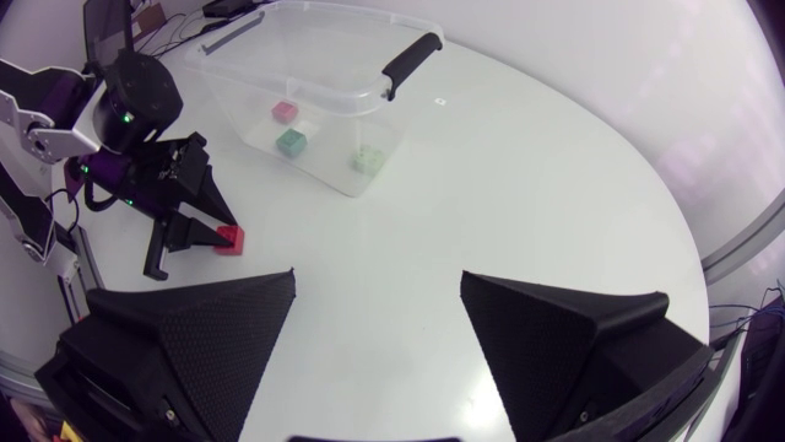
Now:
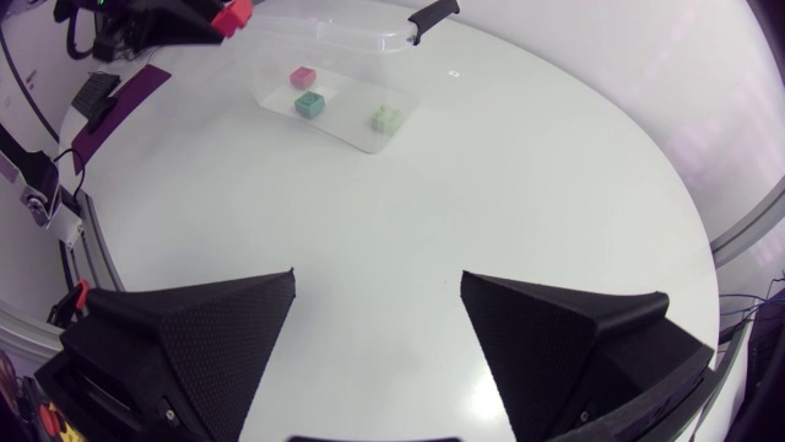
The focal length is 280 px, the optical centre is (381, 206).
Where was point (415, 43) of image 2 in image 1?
[389, 98]
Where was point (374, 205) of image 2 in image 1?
[356, 251]
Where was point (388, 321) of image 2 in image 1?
[370, 364]
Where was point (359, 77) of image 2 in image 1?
[336, 130]
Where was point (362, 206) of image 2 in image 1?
[344, 253]
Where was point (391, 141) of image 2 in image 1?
[374, 182]
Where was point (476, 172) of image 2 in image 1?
[459, 212]
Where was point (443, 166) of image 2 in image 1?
[425, 207]
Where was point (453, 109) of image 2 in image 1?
[437, 143]
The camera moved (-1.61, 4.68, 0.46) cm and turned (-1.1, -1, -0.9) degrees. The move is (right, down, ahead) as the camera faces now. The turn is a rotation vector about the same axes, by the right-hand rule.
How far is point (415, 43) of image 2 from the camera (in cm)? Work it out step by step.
Same point in image 1: (389, 98)
Lens distortion: too large to triangulate
Depth ≈ 20.3 cm
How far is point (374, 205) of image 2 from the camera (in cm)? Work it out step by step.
Same point in image 1: (356, 251)
Lens distortion: small
Corrected for the turn = (356, 251) rotated by (1.1, 1, 0.9) degrees = (360, 245)
Shift in y = 245 - 205 = 40 px
Pixels from centre = 245 - 206 = 39 px
Depth = (focal length × move down - pixels from centre × move ahead) / shift = (280 × 4.68 - 39 × 0.46) / 40 = (1310.4 - 17.94) / 40 = 1292.46 / 40 = 32.3 cm
